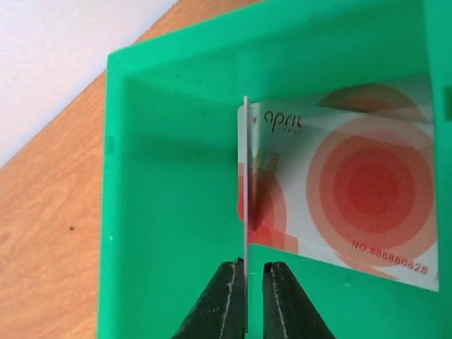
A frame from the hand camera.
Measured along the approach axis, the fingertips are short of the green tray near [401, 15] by 2.2 cm.
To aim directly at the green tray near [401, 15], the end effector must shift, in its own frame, up.
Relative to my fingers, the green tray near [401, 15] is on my right.
